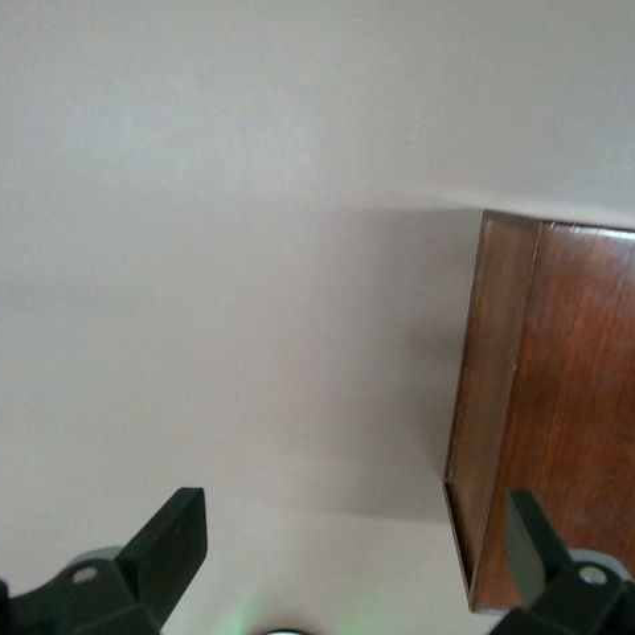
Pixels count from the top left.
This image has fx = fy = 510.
Right now, the block is 31.2cm from the gripper tips.
